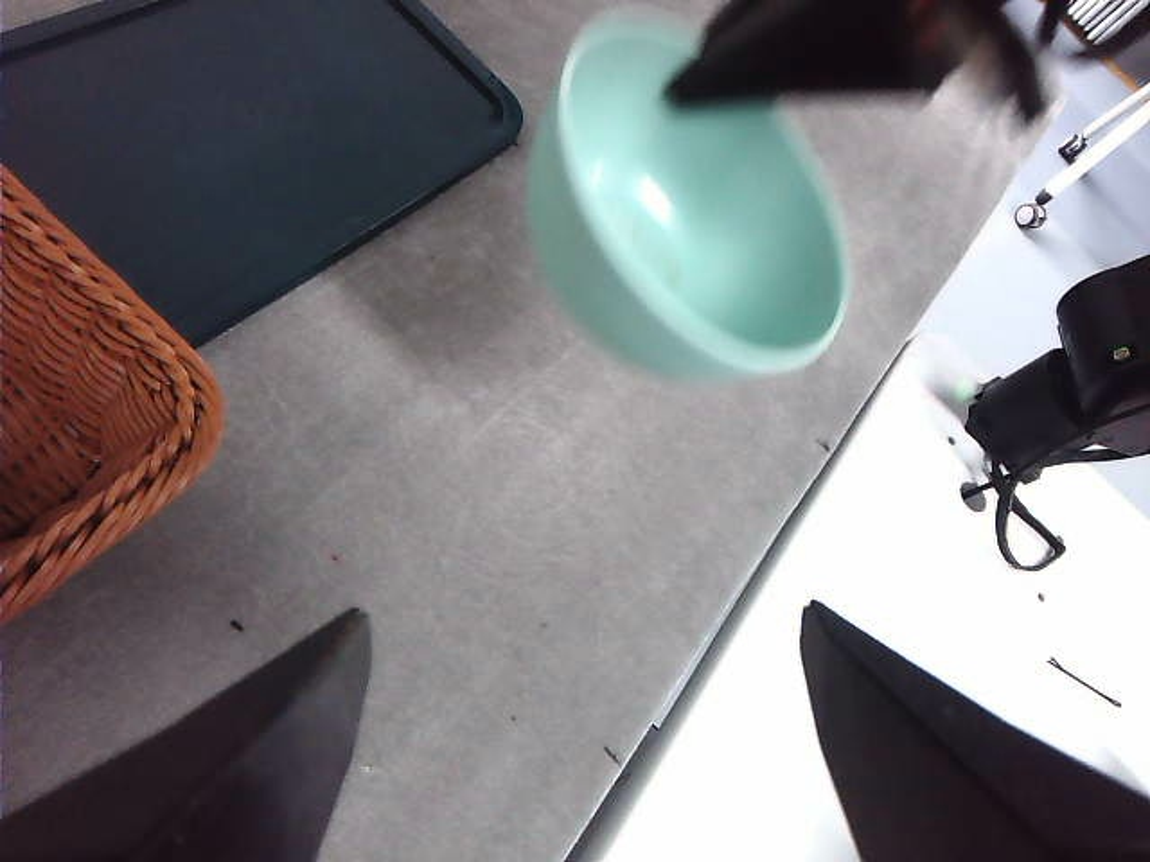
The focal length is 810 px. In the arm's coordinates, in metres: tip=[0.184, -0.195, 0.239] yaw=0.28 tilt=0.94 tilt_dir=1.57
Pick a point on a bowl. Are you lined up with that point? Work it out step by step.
Bowl: at (721, 216)
Spot straight below the gripper: (382, 798)
Error right in the image ≈ 0.099 m
Error up in the image ≈ 0.218 m
Image right, in the arm's axes = (cos(yaw), sin(yaw)) = (cos(0.28), sin(0.28)) = (0.961, 0.276)
Image up, in the arm's axes = (-sin(yaw), cos(yaw)) = (-0.276, 0.961)
Move = error right * image right + error up * image up = 0.099 * (0.961, 0.276) + 0.218 * (-0.276, 0.961) = (0.035, 0.237) m
Target = tip + move = (0.184, -0.195) + (0.035, 0.237) = (0.219, 0.042) m
Distance to move = sqrt(0.035^2 + 0.237^2) = 0.240 m
Lined up (within 0.02 m)? 0.240 >= 0.02, so no
